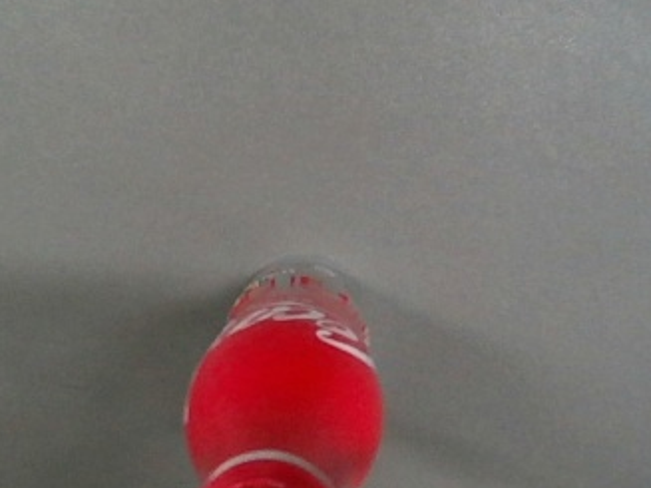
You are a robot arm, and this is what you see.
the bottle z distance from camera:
16.1 centimetres
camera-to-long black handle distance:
Not in this picture
